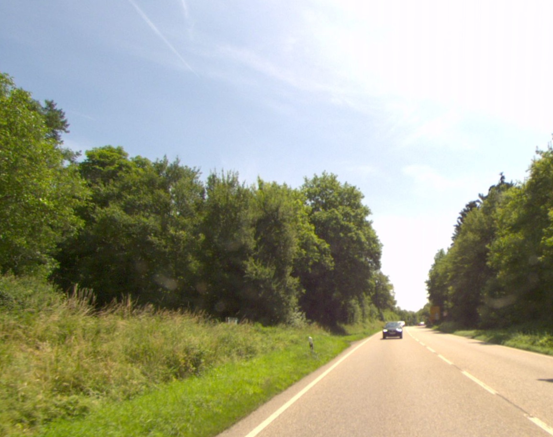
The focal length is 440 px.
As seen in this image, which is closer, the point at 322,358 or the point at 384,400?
the point at 384,400

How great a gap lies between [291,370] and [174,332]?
4034 mm

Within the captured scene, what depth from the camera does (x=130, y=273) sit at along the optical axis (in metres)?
31.2

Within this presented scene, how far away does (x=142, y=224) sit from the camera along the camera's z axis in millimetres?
30131

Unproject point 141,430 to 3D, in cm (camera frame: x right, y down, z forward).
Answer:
(-193, 304, 644)

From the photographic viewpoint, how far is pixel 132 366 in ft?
39.9

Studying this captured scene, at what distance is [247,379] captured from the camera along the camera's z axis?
11.6 meters

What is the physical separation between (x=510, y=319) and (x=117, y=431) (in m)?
36.2

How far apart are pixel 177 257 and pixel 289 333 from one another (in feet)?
29.3

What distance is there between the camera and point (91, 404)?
28.8 ft

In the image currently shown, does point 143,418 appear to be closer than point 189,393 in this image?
Yes

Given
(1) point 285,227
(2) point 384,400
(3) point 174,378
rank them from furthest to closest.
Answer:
(1) point 285,227, (3) point 174,378, (2) point 384,400

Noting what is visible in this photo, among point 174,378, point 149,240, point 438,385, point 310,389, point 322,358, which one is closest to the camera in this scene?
point 438,385

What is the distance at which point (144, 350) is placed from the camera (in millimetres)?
12398

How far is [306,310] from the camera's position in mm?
45439

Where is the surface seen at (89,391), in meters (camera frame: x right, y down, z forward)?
(-3.59, 3.41, 9.17)

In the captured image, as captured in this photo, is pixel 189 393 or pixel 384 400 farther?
pixel 189 393

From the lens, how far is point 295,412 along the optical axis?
7755mm

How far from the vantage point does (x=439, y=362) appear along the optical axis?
557 inches

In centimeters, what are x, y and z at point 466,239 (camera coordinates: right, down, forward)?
(2390, 197, 5239)

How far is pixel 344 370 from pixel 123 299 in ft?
63.6

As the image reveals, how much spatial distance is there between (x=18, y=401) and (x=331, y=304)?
43758mm

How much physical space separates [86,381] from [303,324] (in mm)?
29646
